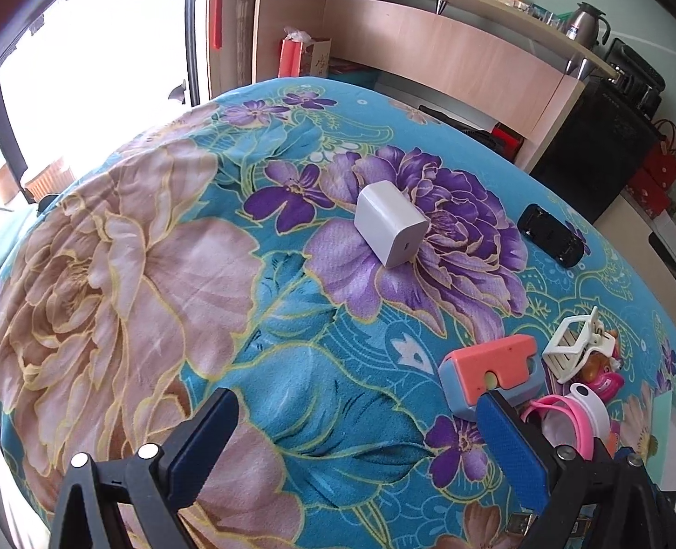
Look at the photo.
The white charger at (390, 223) lies at a distance from point (294, 402) of about 11.1 centimeters.
Measured from the camera, the closer of the white charger at (390, 223) and point (276, 490) is point (276, 490).
Point (583, 388) lies at roughly 11.8 centimeters from the camera.
Depth comparison of point (294, 402) and point (242, 115): the farther is point (242, 115).
In the comparison between point (546, 508) and point (310, 127), the closer to the camera is point (546, 508).
The vector from point (546, 508) to point (242, 115) has a length of 36.9 centimeters.
The estimated depth of point (492, 433) from the camera is 8.4 centimeters.
The vector from point (276, 490) to point (310, 127) has a length of 31.0 centimeters.
